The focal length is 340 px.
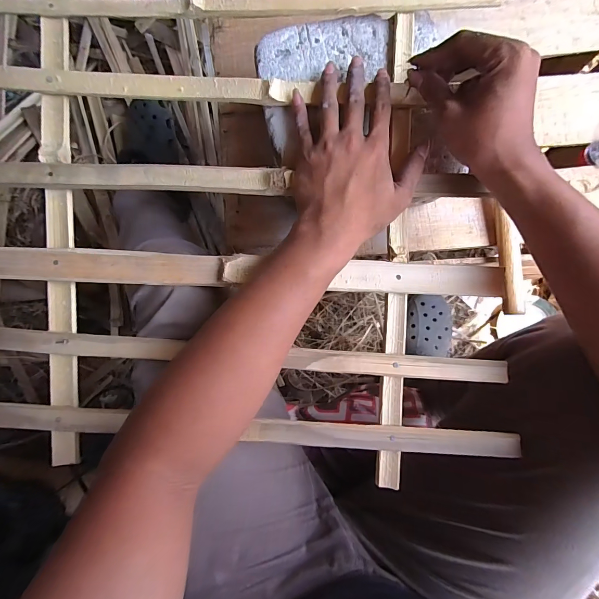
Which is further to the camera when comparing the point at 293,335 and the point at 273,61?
the point at 273,61

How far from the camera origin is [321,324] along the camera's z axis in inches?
29.25

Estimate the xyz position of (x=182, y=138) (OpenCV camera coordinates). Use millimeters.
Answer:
(-259, -362, 723)

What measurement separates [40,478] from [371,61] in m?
0.842

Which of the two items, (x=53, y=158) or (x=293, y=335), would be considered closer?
(x=293, y=335)

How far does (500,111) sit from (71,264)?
16.04 inches

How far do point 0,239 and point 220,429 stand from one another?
0.799 meters

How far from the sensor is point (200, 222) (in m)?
0.748

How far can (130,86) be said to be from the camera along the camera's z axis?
1.066 ft

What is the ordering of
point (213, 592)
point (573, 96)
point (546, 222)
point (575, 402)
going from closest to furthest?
point (546, 222) → point (575, 402) → point (213, 592) → point (573, 96)

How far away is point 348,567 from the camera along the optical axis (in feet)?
1.169

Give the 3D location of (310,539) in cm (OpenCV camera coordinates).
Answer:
(1.2, 25.6, 37.9)

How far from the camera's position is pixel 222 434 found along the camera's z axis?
0.268 meters

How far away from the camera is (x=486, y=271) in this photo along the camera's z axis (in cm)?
30.8

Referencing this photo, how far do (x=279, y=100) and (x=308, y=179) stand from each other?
9.4 cm

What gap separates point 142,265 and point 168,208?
264mm

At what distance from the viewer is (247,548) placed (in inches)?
13.09

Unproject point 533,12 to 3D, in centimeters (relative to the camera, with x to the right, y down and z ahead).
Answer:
(31.1, -38.4, 42.2)

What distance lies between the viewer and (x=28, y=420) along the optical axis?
34.0 centimetres

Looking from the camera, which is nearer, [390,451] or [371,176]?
[371,176]

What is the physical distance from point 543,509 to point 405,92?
0.398m

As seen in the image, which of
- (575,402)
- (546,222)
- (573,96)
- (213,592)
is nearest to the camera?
(546,222)

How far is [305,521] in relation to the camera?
1.254 ft
